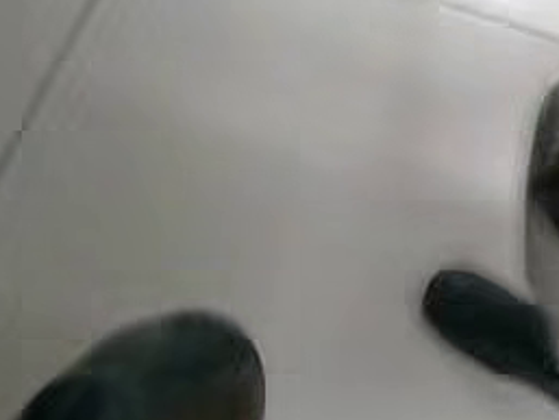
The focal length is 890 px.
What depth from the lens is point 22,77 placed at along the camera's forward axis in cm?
80.2

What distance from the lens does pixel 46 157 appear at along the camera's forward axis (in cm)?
77.5

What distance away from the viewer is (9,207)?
0.760m

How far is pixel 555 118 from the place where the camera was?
14.84 inches

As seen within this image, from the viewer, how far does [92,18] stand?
821 millimetres

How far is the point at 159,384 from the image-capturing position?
8.0 cm

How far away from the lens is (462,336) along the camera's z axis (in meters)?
0.687

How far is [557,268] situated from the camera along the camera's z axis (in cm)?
41.2
